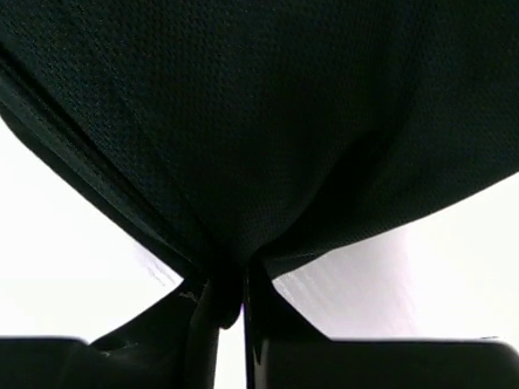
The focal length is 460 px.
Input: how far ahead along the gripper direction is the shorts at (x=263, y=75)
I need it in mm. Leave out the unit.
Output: 17
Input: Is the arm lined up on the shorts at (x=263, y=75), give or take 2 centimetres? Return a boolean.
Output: false
